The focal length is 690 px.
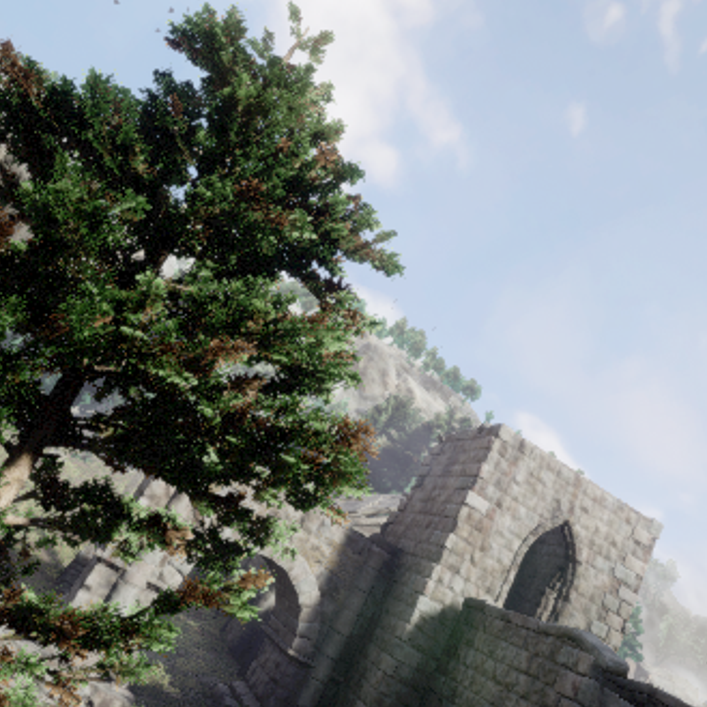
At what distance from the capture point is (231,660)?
25.6 metres

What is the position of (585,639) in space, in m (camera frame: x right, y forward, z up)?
(4.42, 12.88, -5.39)

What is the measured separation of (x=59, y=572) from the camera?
25.8 metres

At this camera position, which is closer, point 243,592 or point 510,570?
point 243,592

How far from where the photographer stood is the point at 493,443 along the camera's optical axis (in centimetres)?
1899

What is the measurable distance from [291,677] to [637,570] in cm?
1011

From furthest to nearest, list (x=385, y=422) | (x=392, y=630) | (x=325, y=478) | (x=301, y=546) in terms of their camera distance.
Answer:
(x=385, y=422) > (x=301, y=546) > (x=392, y=630) > (x=325, y=478)

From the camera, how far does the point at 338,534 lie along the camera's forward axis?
19.9m

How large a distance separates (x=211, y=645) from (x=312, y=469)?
23196 millimetres

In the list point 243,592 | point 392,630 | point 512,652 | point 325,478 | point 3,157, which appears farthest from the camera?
point 392,630

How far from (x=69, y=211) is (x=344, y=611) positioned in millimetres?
16750

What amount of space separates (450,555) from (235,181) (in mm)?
13868

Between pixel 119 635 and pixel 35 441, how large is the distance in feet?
6.83

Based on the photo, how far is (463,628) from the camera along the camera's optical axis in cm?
1727

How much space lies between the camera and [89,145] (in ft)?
21.7

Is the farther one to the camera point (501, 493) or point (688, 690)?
point (688, 690)

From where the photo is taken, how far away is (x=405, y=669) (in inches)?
678

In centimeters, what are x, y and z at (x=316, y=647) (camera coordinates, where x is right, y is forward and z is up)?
(-91, 1927, -806)

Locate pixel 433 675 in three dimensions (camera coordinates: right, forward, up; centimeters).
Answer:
(204, 1721, -797)

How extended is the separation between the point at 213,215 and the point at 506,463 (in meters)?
14.3

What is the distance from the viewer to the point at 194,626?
27221mm

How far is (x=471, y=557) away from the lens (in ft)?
59.7

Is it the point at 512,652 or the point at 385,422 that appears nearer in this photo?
the point at 512,652
